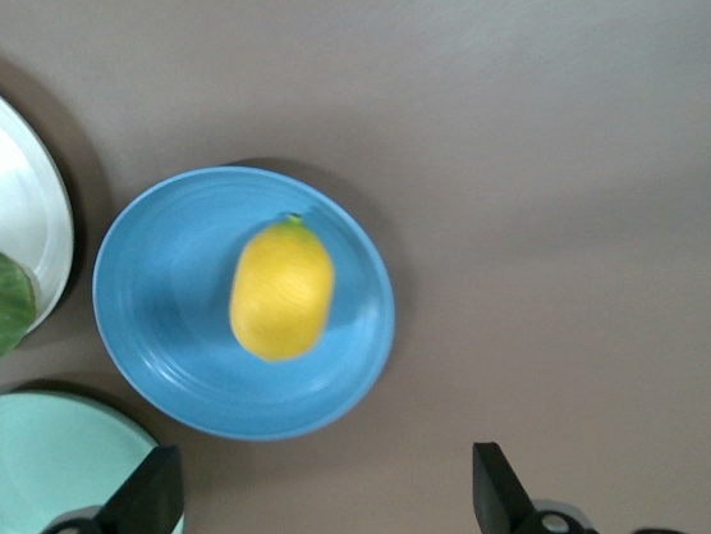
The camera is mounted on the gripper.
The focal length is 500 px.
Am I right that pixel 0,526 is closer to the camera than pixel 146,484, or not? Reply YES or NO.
NO

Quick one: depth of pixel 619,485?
Depth: 39.5cm.

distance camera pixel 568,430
Close to 38.0cm.

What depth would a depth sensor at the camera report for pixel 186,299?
It's 35.4cm away.

